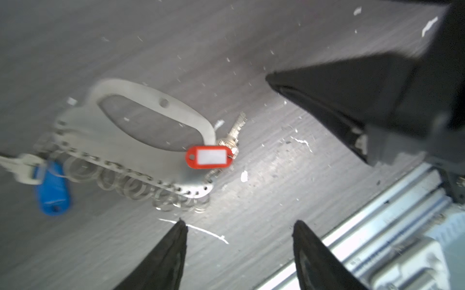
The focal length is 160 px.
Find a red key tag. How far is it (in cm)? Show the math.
Location: (204, 157)
Edge pixels: (185, 157), (232, 156)
Apparent size = √((232 - 185)² + (157 - 156)²) = 47 px
Real size ≈ 4.9 cm
Depth = focal length × real size / apparent size = 160 × 4.9 / 47 = 16.7 cm
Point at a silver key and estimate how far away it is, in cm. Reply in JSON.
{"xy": [230, 141], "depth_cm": 17.7}
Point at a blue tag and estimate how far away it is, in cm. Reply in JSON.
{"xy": [52, 190], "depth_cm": 14.8}
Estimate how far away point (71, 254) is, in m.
0.156
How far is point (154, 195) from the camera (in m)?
0.167
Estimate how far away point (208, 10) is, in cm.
16.6
